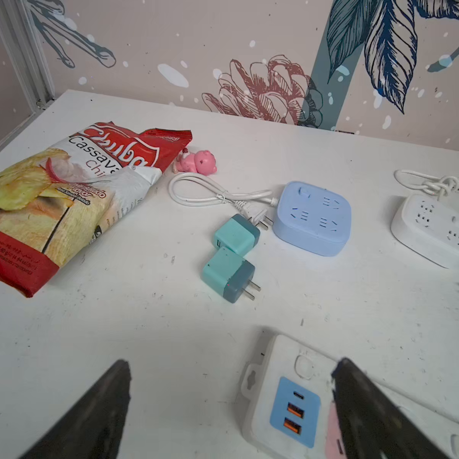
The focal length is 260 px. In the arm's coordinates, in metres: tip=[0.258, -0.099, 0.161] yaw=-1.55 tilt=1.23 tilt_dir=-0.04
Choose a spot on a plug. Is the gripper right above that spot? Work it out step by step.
Plug: at (228, 271)
Where the gripper would land: (199, 434)
Offset right in the image: about 0.020 m
Offset up in the image: about 0.126 m
Image right, in the arm's axes = (cos(yaw), sin(yaw)) = (cos(-1.55), sin(-1.55)) = (0.021, -1.000)
Image up, in the arm's axes = (-sin(yaw), cos(yaw)) = (1.000, 0.021)
Move = offset right * image right + offset up * image up = 0.020 * (0.021, -1.000) + 0.126 * (1.000, 0.021) = (0.126, -0.017) m
Target = tip + move = (0.258, -0.099) + (0.126, -0.017) = (0.384, -0.116) m
Length of the move = sqrt(0.126^2 + (-0.017)^2) = 0.127 m
Lined up (within 0.02 m)? 0.127 >= 0.02, so no
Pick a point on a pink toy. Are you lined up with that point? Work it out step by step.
Pink toy: at (200, 161)
Where the gripper would land: (199, 434)
Offset right in the image: about -0.022 m
Offset up in the image: about 0.302 m
Image right, in the arm's axes = (cos(yaw), sin(yaw)) = (cos(-1.55), sin(-1.55)) = (0.021, -1.000)
Image up, in the arm's axes = (-sin(yaw), cos(yaw)) = (1.000, 0.021)
Move = offset right * image right + offset up * image up = -0.022 * (0.021, -1.000) + 0.302 * (1.000, 0.021) = (0.302, 0.028) m
Target = tip + move = (0.258, -0.099) + (0.302, 0.028) = (0.560, -0.071) m
Length of the move = sqrt(0.302^2 + 0.028^2) = 0.303 m
Lined up (within 0.02 m)? 0.303 >= 0.02, so no
